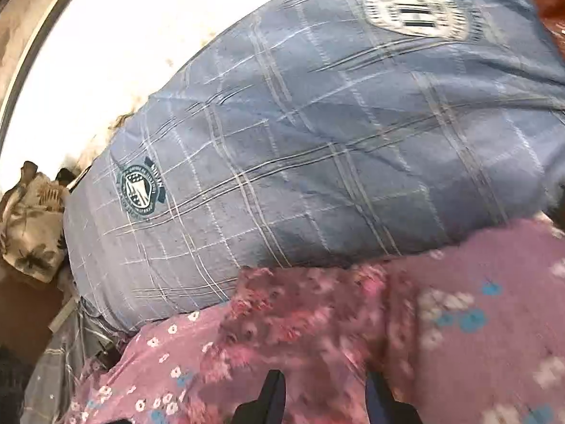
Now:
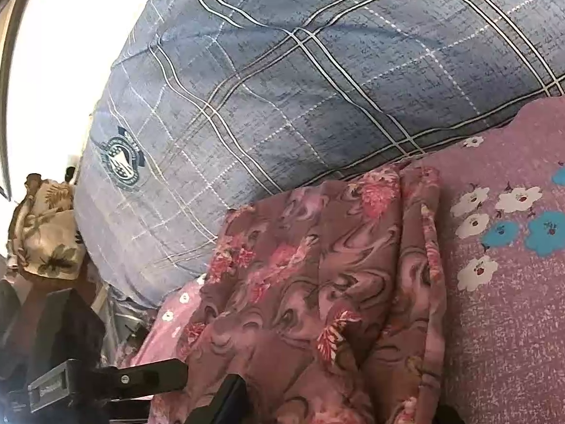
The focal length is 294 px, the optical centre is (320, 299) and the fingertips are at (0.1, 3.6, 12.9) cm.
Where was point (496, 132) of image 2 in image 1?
[453, 251]
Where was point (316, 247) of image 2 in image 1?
[333, 314]
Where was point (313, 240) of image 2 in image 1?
[331, 310]
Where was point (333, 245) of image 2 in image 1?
[348, 317]
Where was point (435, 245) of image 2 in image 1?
[411, 321]
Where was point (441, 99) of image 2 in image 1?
[422, 222]
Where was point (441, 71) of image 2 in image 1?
[427, 203]
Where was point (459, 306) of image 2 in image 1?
[420, 357]
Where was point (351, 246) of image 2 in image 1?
[360, 319]
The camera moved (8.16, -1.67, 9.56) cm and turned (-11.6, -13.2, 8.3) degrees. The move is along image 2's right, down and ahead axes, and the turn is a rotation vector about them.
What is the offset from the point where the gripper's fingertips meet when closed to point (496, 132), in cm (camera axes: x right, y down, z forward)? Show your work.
Same point in image 1: (453, 251)
Lens distortion: too large to triangulate
Depth by eye ~ 17.6 cm
Right of the camera ~ 14.2 cm
Down from the camera ~ -13.4 cm
Offset = (right, down, depth) - fingertips = (14.2, -13.4, 17.6) - (0.1, 3.6, 12.9) = (14.1, -17.0, 4.7) cm
Between the fingers? no
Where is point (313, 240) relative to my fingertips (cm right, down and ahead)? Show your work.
Same point in image 1: (331, 310)
Lens distortion: small
Without the rotation = (331, 310) rotated by (11.6, 13.2, -8.3) degrees = (398, 242)
Parallax in x = 398 - 313 = 85 px
Pixels from centre = 398 - 320 = 78 px
Depth = (focal length * move right - pixels from centre * move ahead) / parallax = (294 * 8.16 - 78 * 9.56) / 85 = (2399.04 - 745.68) / 85 = 1653.36 / 85 = 19.5 cm
Right of the camera = (x - centre x) * depth / focal length = (313 - 320) * 19.5 / 294 = -0.5 cm
Down from the camera = (y - centre y) * depth / focal length = (240 - 299) * 19.5 / 294 = -3.9 cm
Offset = (right, down, depth) - fingertips = (-0.5, -3.9, 19.5) - (0.1, 3.6, 12.9) = (-0.6, -7.5, 6.6) cm
Between the fingers? no
